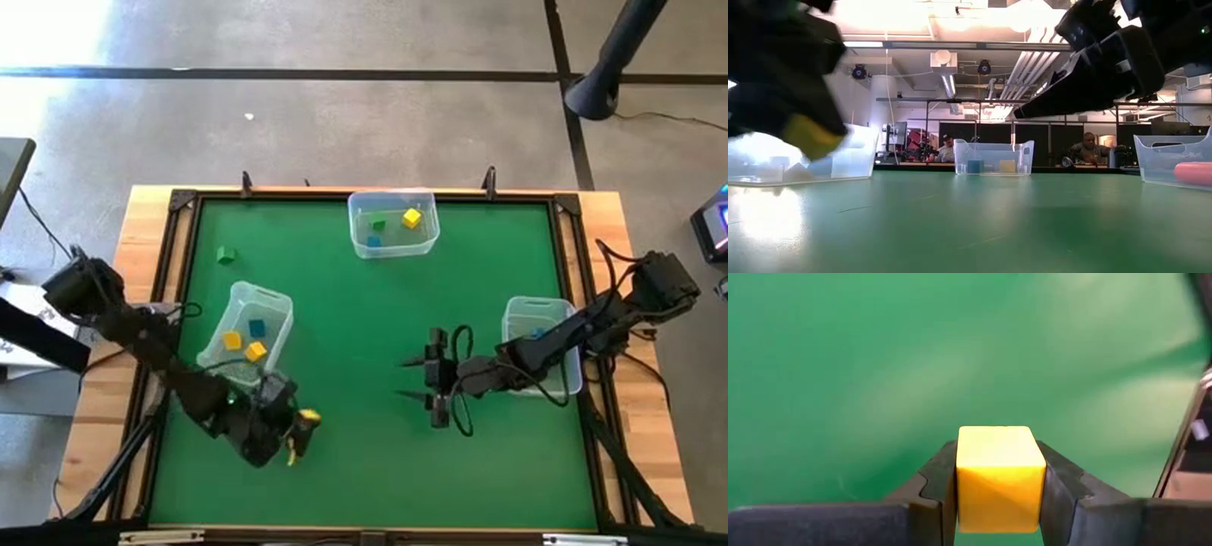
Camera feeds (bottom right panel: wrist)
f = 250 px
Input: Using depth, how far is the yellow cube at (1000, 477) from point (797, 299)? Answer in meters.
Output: 0.121 m
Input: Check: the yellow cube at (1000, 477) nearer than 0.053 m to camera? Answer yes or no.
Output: no
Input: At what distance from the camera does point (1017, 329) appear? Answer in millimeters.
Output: 184 mm
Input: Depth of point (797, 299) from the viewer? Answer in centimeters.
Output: 11.2 cm
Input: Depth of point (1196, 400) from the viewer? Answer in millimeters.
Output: 373 mm
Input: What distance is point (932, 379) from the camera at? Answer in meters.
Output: 0.145 m
